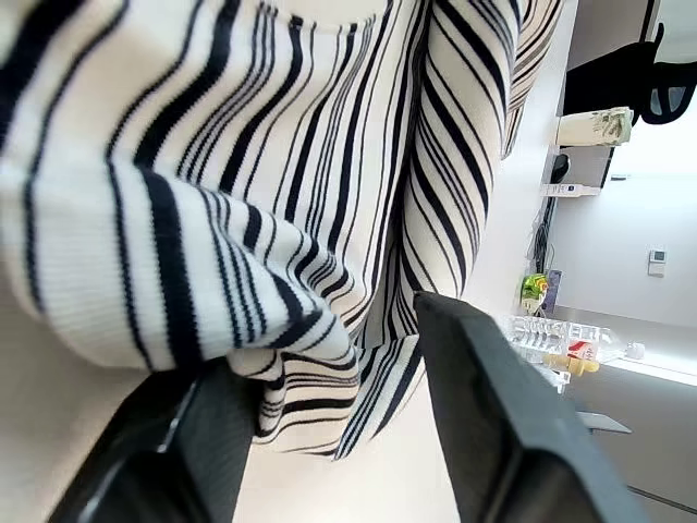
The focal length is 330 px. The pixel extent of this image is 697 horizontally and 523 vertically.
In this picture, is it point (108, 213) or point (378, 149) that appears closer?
point (108, 213)

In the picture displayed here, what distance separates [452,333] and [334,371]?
0.04 metres

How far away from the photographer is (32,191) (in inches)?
1.96

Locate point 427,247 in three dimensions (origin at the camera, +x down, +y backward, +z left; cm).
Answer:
(-1.4, -13.8, -3.4)

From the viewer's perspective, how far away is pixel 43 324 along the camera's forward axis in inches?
2.11

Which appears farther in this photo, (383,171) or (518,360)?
(383,171)

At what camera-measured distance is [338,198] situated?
0.317ft

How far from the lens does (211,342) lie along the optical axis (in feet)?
0.20

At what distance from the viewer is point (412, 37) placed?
11.5 cm

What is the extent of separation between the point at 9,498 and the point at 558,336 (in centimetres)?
77.4

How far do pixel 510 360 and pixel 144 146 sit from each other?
0.257ft

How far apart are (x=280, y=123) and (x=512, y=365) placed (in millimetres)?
73

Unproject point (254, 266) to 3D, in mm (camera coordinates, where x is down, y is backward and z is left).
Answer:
(-3, -63, 18)

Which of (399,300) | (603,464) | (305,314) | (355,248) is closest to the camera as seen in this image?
(603,464)

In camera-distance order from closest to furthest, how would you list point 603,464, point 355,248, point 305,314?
1. point 603,464
2. point 305,314
3. point 355,248

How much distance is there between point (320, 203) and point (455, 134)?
0.244 feet

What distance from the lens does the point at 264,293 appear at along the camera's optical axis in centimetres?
6.2

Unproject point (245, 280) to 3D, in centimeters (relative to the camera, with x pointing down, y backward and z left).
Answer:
(0.0, -6.1, 1.9)

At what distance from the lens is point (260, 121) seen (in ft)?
0.24

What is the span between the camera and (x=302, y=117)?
0.252 ft

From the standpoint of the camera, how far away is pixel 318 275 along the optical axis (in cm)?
9.2

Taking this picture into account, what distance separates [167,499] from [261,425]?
0.03 m

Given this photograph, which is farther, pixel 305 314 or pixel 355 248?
pixel 355 248
